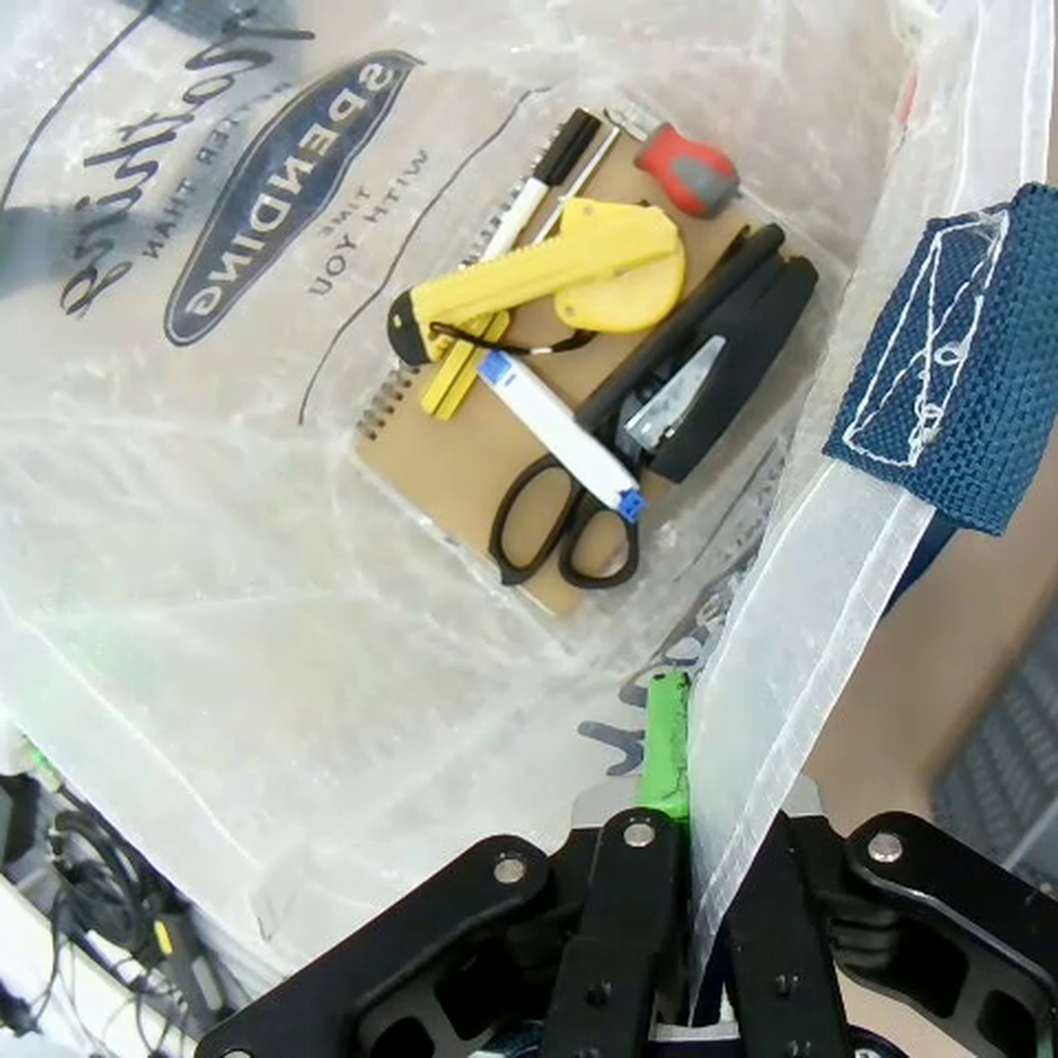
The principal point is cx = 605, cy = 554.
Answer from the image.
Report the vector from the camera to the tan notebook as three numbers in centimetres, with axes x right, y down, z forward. (-5.0, -4.0, 28.2)
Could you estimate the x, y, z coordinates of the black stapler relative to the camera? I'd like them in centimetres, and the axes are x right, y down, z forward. (3.2, -5.8, 24.1)
